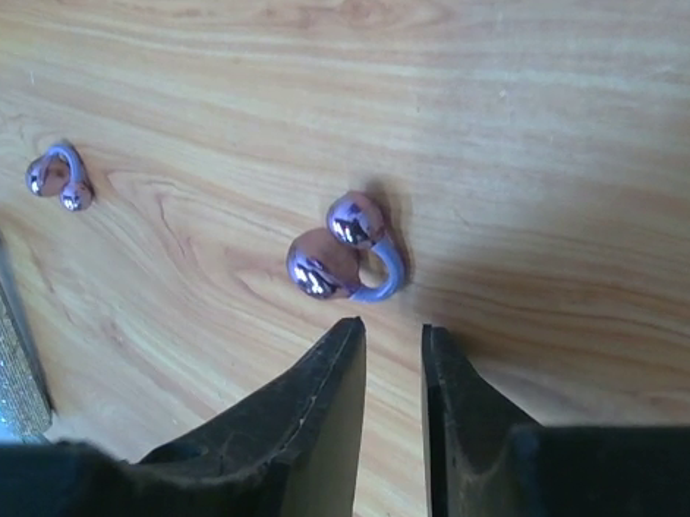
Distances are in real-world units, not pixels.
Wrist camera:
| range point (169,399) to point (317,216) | 7.9 in |
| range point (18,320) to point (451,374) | 19.9 in |
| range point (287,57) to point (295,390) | 3.3 in |
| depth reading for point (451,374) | 4.1 in |
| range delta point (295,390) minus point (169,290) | -6.5 in |
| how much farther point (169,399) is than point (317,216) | 6.4 in |
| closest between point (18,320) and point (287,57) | point (287,57) |
